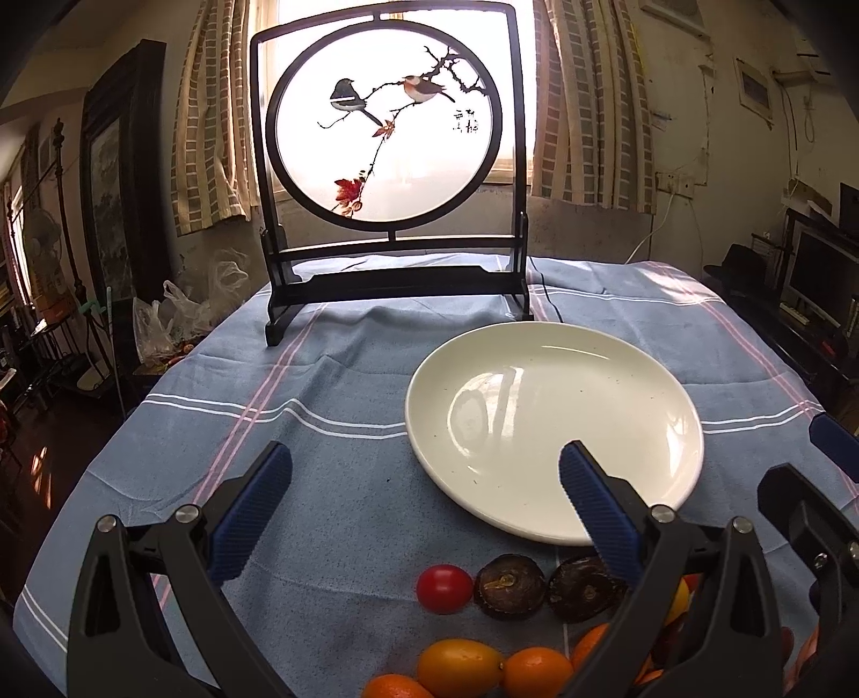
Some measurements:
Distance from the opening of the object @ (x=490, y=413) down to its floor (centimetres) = 3
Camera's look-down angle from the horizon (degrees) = 33
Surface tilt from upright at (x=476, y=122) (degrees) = 3
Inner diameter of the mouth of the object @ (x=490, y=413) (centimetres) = 25
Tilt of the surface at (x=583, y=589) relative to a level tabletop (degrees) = 23
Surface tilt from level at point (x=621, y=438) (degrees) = 2
